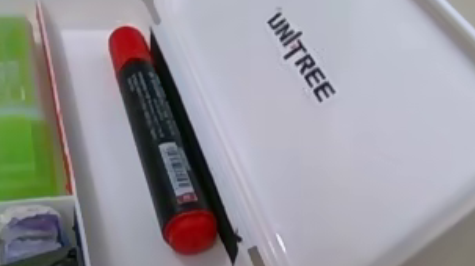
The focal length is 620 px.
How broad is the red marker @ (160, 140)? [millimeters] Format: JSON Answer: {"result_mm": 15}
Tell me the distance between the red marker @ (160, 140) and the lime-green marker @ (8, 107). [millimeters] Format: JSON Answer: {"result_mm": 55}
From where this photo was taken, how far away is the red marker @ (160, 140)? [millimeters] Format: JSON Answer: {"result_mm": 209}
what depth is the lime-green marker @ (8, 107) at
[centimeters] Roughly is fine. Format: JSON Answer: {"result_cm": 21}
